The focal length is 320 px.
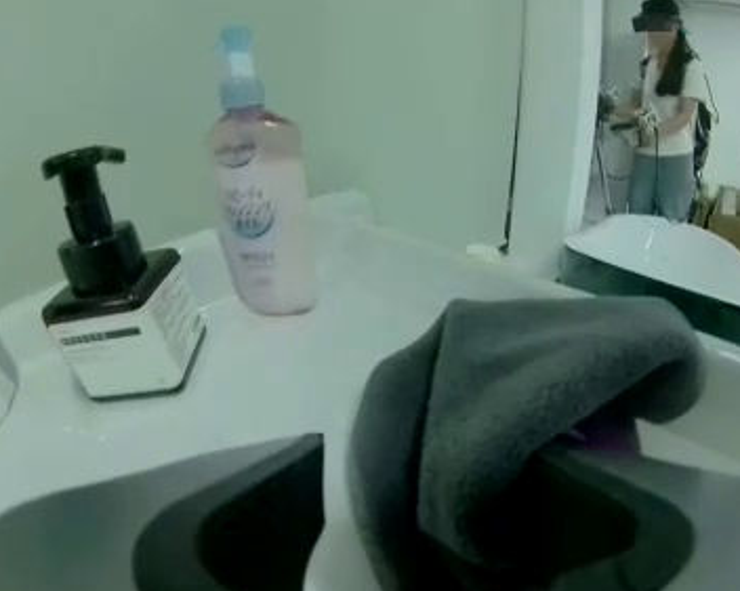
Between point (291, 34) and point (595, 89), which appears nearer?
point (291, 34)

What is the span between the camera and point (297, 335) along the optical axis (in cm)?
21.9

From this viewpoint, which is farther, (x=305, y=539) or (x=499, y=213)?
(x=499, y=213)

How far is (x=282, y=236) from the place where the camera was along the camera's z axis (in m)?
0.206

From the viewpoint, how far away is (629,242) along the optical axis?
1020 millimetres

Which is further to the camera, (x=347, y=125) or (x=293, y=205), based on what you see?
(x=347, y=125)

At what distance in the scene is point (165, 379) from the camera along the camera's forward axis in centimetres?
16.6

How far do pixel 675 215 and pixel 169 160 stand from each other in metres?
1.925

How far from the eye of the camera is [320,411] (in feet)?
0.541

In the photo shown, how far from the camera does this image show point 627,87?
1.136 meters

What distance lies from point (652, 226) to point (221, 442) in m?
1.694

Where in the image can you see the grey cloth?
(518, 419)

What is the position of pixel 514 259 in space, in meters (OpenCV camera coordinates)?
(0.515, -0.129, 1.060)

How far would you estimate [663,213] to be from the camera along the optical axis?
114.9cm

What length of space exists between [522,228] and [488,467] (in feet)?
3.510

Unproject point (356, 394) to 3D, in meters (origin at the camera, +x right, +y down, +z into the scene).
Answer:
(-0.008, 0.054, 0.171)

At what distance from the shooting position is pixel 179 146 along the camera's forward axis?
14.45 inches

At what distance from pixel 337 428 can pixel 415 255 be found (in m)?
0.163
